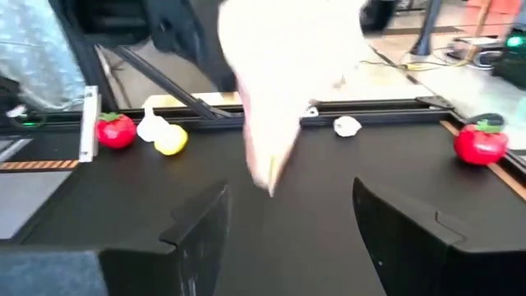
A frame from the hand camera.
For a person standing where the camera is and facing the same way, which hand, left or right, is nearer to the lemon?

Left

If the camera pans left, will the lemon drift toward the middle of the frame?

Yes

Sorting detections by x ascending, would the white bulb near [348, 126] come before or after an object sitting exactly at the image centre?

After

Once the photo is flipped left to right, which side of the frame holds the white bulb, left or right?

Left

